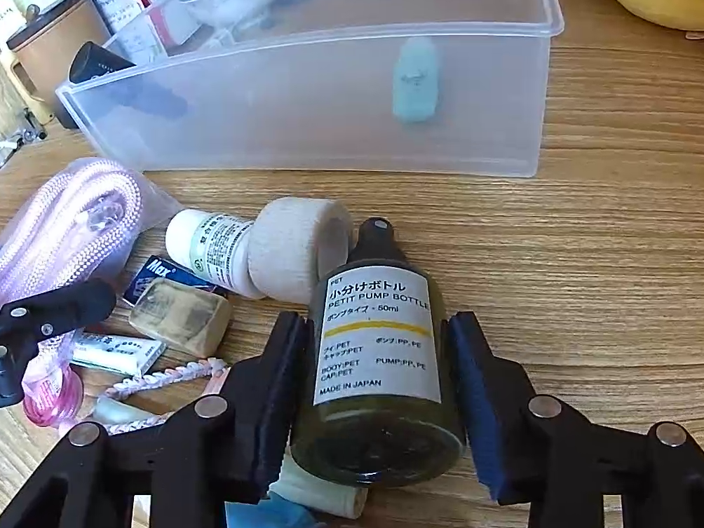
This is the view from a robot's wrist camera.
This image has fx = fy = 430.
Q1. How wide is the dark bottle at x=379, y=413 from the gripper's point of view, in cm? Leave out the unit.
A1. 3.3

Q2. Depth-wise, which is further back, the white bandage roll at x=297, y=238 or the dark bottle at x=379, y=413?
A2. white bandage roll

